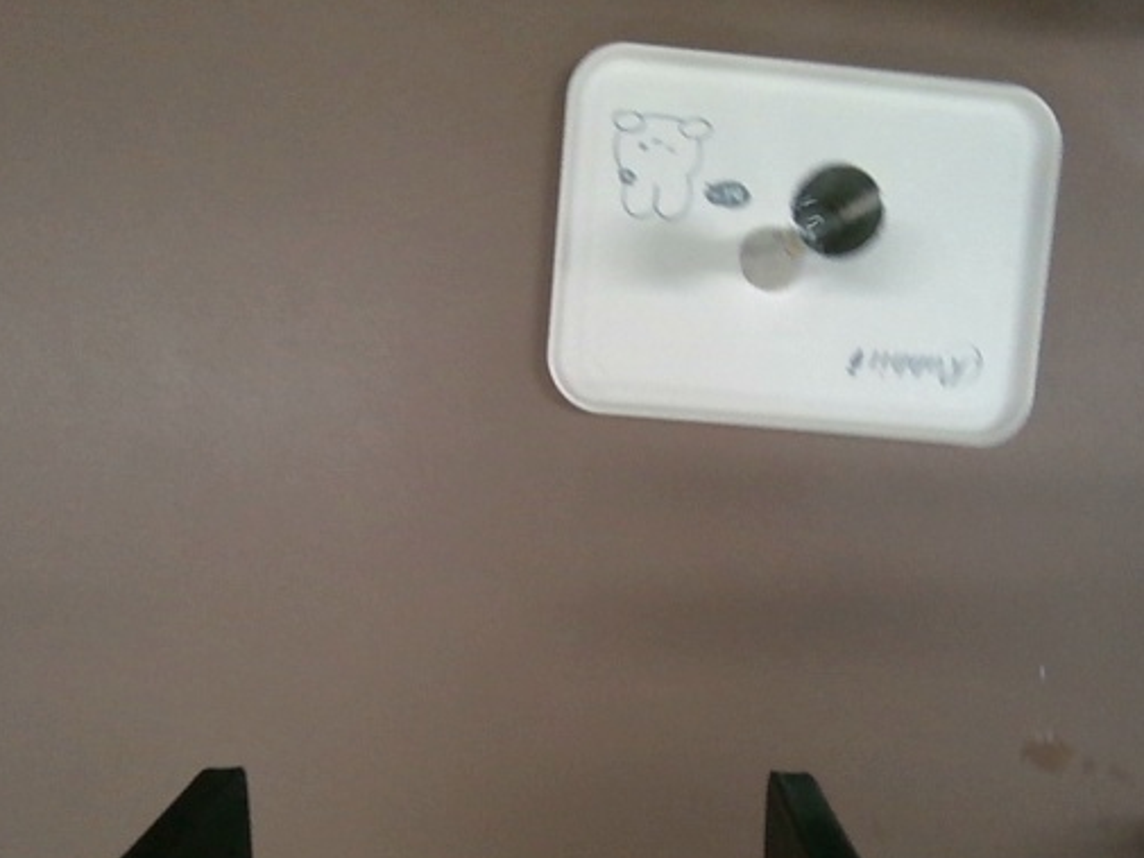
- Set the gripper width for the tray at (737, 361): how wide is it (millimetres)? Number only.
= 223
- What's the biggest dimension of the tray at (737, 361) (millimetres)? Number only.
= 313
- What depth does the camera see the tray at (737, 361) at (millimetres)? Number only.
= 548
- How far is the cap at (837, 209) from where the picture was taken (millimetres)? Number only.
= 428
